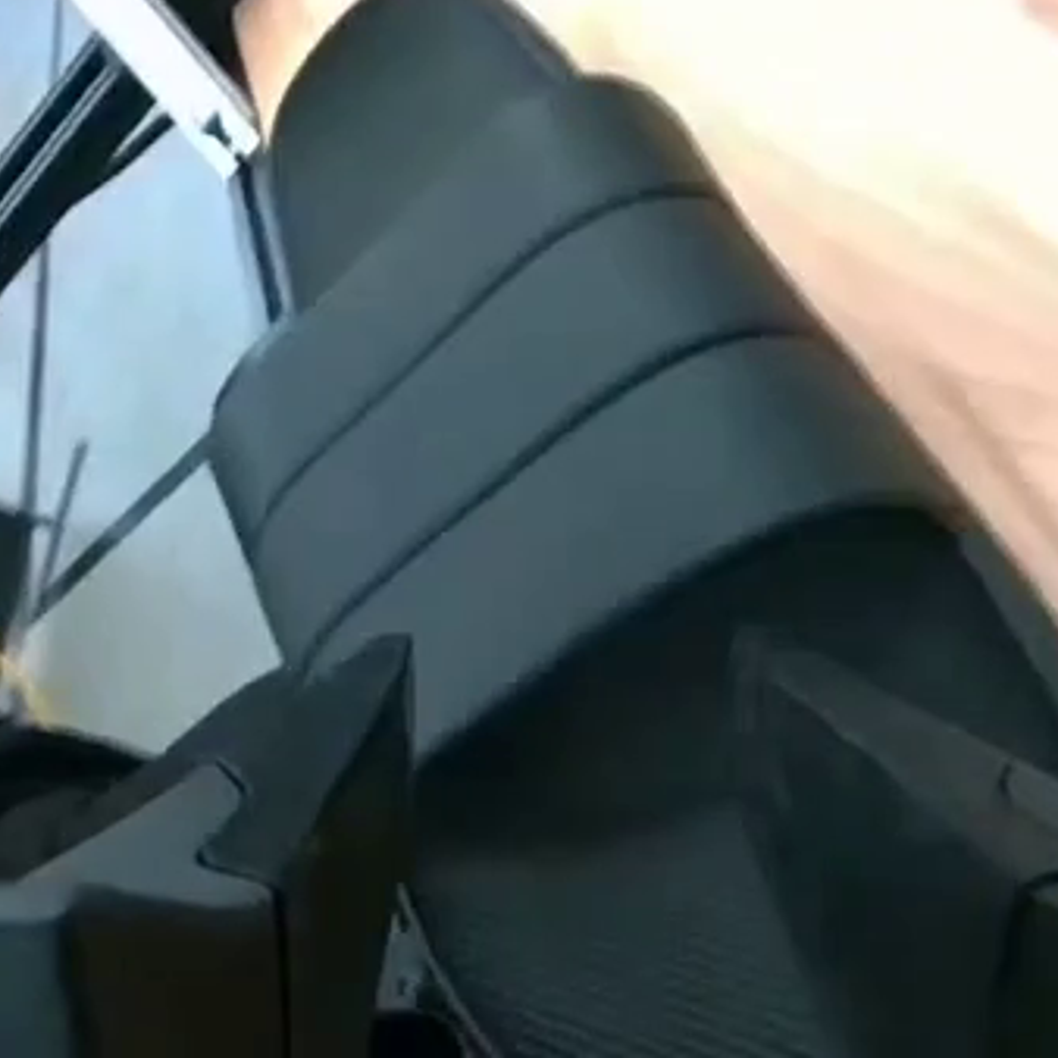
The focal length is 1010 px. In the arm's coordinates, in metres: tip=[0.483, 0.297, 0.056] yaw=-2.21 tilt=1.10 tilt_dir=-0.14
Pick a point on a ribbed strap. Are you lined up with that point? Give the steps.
Ribbed strap: at (530, 402)
Going straight down, the gripper lands at: (800, 763)
Gap right in the image ~ -0.007 m
Gap up in the image ~ 0.040 m
Image right, in the arm's axes = (cos(yaw), sin(yaw)) = (cos(-2.21), sin(-2.21)) = (-0.597, -0.803)
Image up, in the arm's axes = (-sin(yaw), cos(yaw)) = (0.803, -0.597)
Move = gap right * image right + gap up * image up = -0.007 * (-0.597, -0.803) + 0.040 * (0.803, -0.597) = (0.036, -0.018) m
New position = tip + move = (0.483, 0.297) + (0.036, -0.018) = (0.519, 0.279) m
Distance to move = sqrt(0.036**2 + (-0.018)**2) = 0.040 m
Lined up (within 0.02 m)? 0.040 >= 0.02, so no
